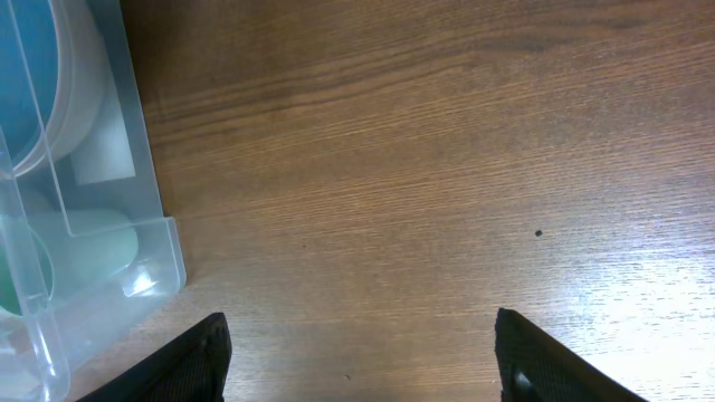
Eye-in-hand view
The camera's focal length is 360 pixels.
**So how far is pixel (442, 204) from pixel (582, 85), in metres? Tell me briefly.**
Straight-line distance, pixel (442, 204) to pixel (582, 85): 0.121 m.

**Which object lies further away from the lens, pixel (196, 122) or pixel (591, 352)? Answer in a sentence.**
Checking pixel (196, 122) against pixel (591, 352), the farther from the camera turns out to be pixel (196, 122).

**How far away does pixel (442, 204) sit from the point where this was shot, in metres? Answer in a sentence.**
Pixel (442, 204) has a depth from the camera of 0.271 m.

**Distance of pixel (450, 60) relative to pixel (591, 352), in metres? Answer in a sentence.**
Pixel (591, 352) and pixel (450, 60) sit about 0.235 m from each other.

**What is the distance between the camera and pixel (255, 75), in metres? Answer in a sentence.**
Pixel (255, 75) appears at a camera distance of 0.287 m.

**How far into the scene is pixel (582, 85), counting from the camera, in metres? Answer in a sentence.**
From the viewpoint of this photo, pixel (582, 85) is 0.237 m away.

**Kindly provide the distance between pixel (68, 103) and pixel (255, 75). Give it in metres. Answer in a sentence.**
The distance from pixel (68, 103) to pixel (255, 75) is 0.135 m.

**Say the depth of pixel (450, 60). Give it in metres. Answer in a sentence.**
The distance from the camera to pixel (450, 60) is 0.253 m.

